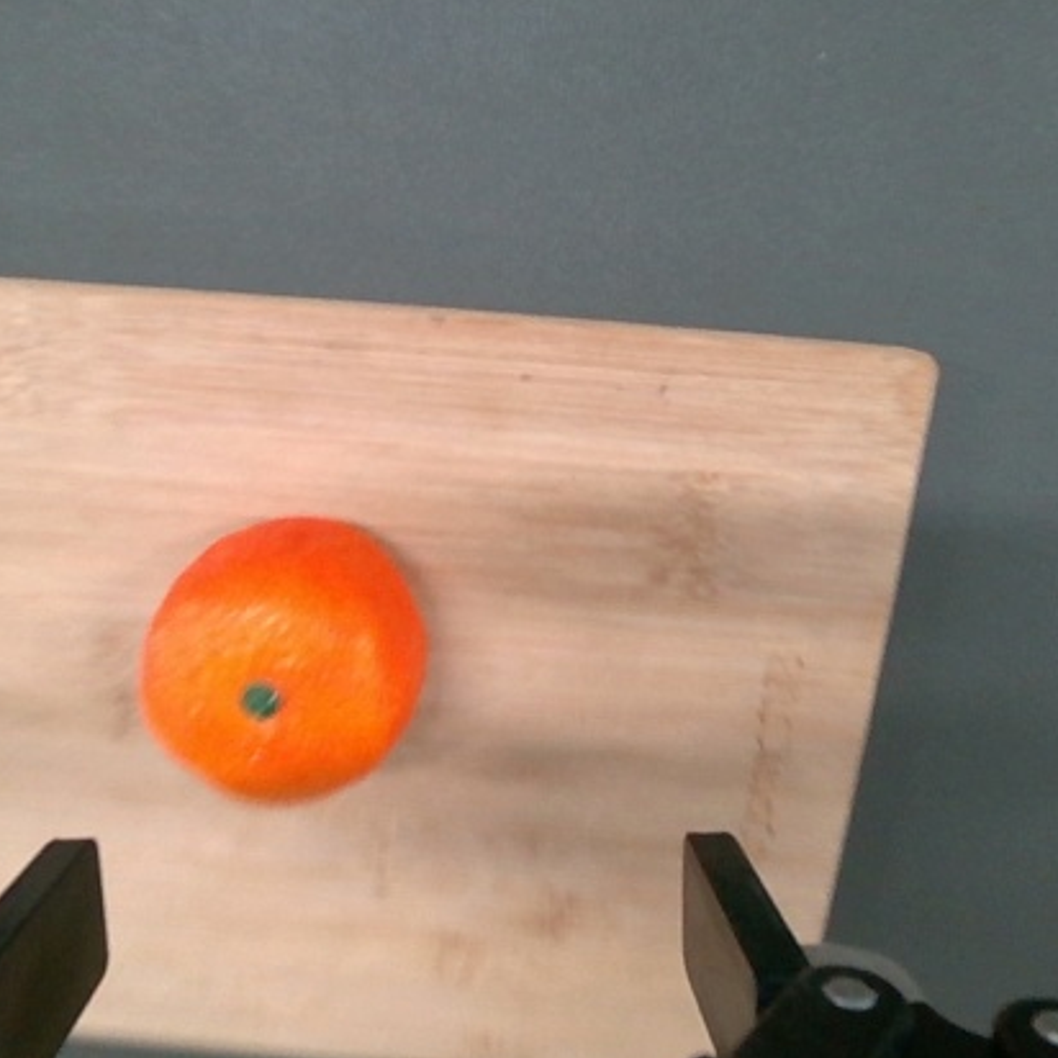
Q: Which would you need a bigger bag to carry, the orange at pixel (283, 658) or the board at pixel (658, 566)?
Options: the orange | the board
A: the board
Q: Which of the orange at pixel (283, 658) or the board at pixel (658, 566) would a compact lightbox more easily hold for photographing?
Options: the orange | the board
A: the orange
